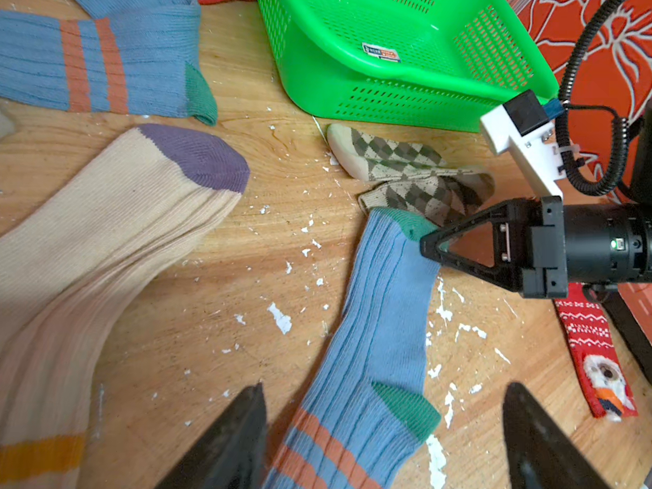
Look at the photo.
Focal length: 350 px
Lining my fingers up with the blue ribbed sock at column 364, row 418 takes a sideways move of 0.01 metres to the left.
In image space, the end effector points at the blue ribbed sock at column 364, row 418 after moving down.
